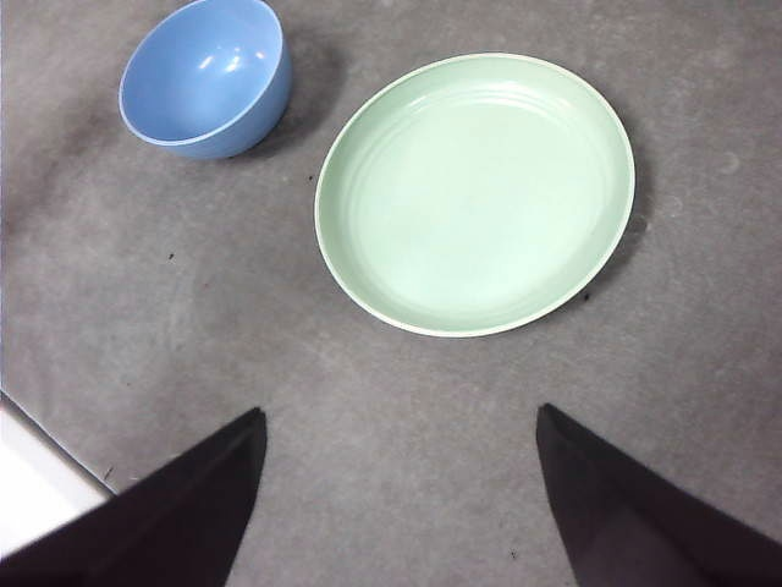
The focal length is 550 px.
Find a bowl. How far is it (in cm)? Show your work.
Location: (205, 76)
Opposite edges: (121, 79), (291, 79)
Apparent size = 291 - 121 = 170 px
Real size ~ 13.4 cm
Depth = focal length * real size / apparent size = 550 * 13.4 / 170 = 43.4 cm
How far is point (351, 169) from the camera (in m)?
0.386
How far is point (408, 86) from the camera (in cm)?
38.7
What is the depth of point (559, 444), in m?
0.106
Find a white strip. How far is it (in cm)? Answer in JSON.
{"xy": [31, 491], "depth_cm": 38.1}
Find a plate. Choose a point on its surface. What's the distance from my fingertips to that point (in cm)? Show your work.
Where the fingertips would meet: at (405, 424), depth ~ 12.3 cm
Plate: at (475, 195), depth ~ 36.5 cm
Forward = object depth - fingertip depth = 36.5 - 12.3 = 24.2 cm
Right of the fingertips ~ 4.9 cm
Down from the fingertips ~ -9.4 cm
Distance = sqrt(forward**2 + right**2 + down**2) = sqrt(24.2**2 + 4.9**2 + (-9.4)**2) = 26.4 cm
